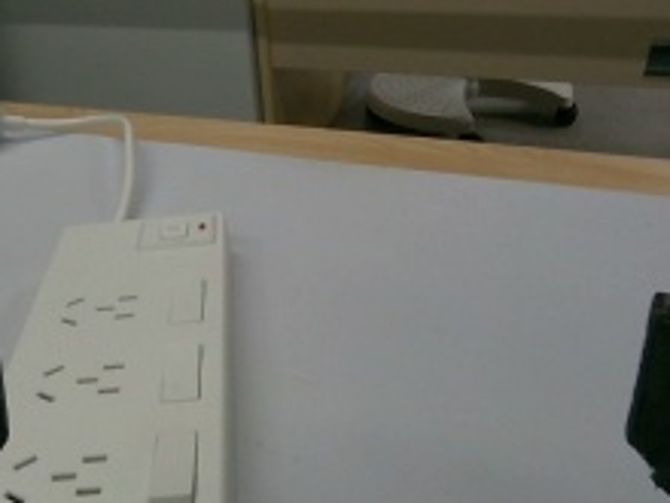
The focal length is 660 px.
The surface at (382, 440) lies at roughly 24.3 centimeters from the camera.
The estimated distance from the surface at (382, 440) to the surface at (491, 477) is 3.9 centimeters.
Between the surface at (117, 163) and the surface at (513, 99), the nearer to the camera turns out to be the surface at (117, 163).
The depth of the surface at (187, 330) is 25.9 centimeters.
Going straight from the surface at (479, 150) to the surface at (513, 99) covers 157.6 centimeters.
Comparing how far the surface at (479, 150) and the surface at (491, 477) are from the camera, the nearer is the surface at (491, 477).
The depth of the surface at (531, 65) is 136.8 centimeters.
